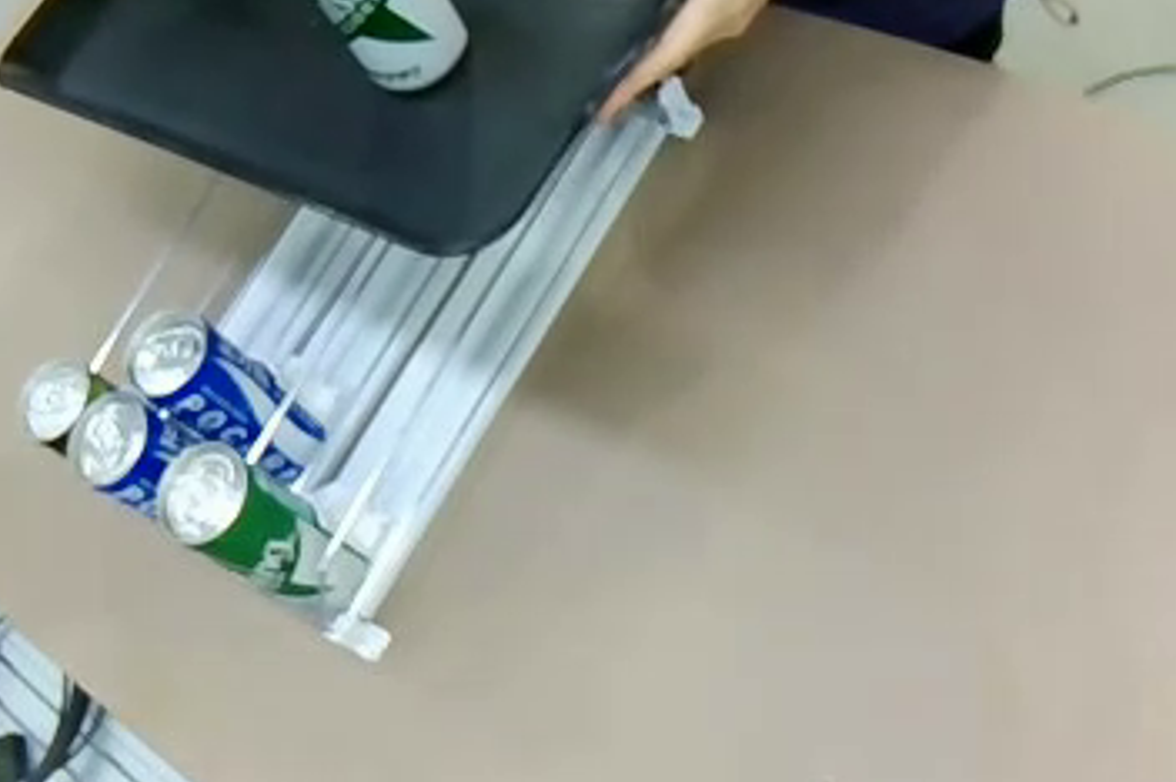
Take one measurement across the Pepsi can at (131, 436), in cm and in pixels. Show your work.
Real size ≈ 5.0 cm
Opposite edges: (101, 489), (151, 405)
Apparent size = √((151 − 101)² + (489 − 405)²) = 98 px
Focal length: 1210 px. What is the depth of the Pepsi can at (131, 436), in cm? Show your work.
Distance = focal length × real size / apparent size = 1210 × 5.0 / 98 = 61.7 cm
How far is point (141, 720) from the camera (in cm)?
70.5
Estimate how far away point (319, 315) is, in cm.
76.1
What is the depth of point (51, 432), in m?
0.649
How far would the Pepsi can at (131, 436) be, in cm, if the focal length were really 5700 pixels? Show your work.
Distance = focal length × real size / apparent size = 5700 × 5.0 / 98 = 290.8 cm
